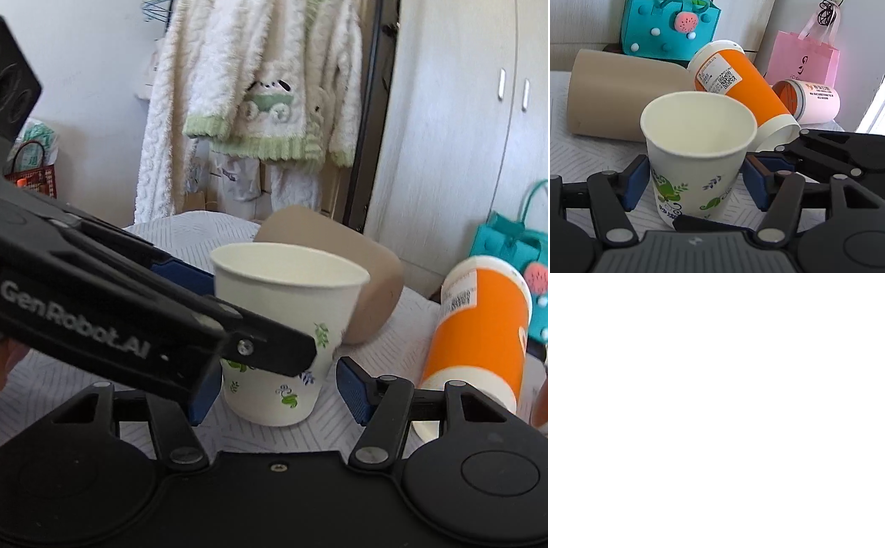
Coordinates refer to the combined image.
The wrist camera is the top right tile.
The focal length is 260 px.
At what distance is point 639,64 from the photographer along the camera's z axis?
201 mm

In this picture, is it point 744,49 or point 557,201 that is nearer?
point 557,201

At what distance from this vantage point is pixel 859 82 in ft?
2.613

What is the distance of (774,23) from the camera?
1139 millimetres

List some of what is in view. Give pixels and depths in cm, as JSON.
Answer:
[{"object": "beige cylindrical tumbler", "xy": [621, 101], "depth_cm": 18.6}, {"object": "pink canister", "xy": [812, 104], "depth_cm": 32.3}]

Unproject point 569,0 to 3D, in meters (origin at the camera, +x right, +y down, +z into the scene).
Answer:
(-0.479, -0.429, 0.649)

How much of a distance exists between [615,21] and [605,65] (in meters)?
0.740

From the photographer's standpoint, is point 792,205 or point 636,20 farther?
point 636,20

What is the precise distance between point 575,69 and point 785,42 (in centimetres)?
94.5

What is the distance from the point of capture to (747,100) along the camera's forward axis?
0.810ft

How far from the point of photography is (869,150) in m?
0.157

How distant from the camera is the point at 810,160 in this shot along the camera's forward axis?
16.7 centimetres

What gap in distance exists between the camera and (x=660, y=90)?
0.199m

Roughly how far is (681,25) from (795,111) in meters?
0.528

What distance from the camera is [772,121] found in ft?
0.763

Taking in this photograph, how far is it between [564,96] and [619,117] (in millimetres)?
104

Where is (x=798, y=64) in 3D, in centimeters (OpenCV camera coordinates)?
(32.3, -27.3, 94.8)

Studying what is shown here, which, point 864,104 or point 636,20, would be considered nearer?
point 636,20
